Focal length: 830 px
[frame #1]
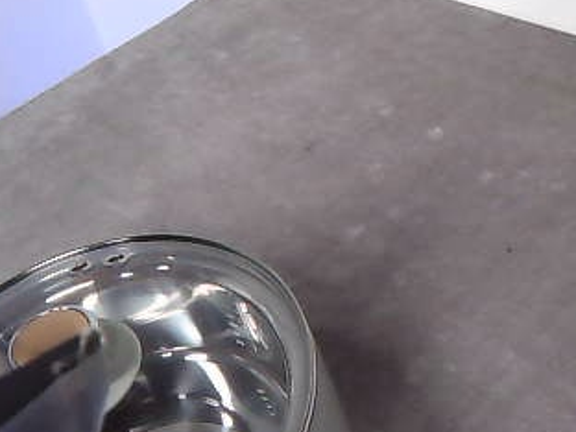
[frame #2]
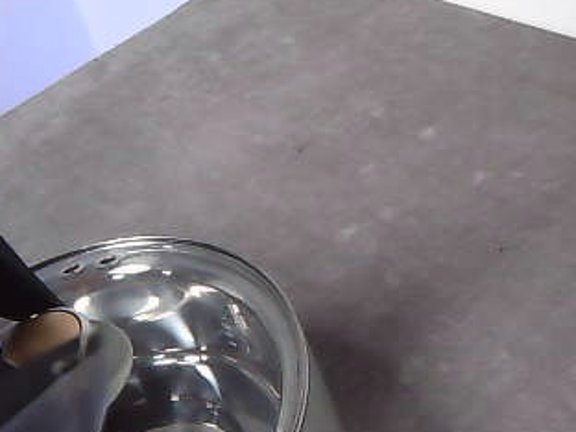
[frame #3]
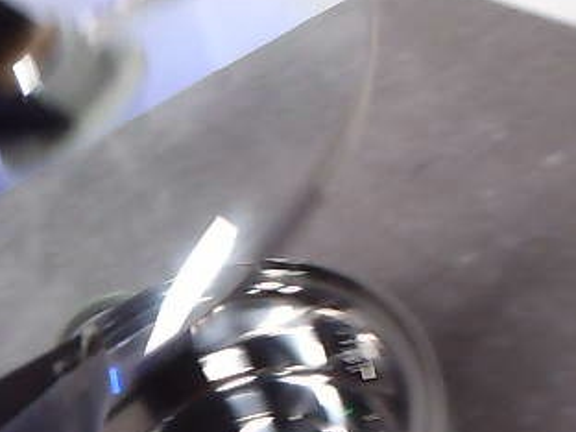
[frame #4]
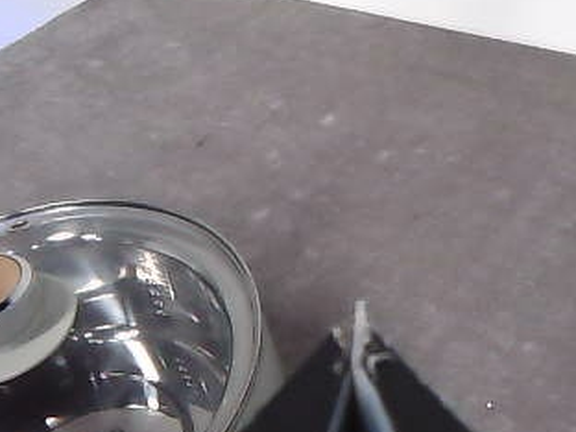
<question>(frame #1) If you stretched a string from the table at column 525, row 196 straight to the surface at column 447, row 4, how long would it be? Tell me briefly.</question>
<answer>Around 33.3 cm, point to point.</answer>
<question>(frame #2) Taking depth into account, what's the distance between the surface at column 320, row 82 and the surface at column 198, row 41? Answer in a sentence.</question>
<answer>That's roughly 19.1 cm.</answer>
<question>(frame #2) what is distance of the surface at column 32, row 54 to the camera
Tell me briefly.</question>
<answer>169.6 cm or so.</answer>
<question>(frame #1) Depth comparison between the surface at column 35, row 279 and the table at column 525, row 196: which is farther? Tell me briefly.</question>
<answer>The table at column 525, row 196, I'd say.</answer>
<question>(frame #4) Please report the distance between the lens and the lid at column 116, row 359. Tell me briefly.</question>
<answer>Looks like 54.0 cm.</answer>
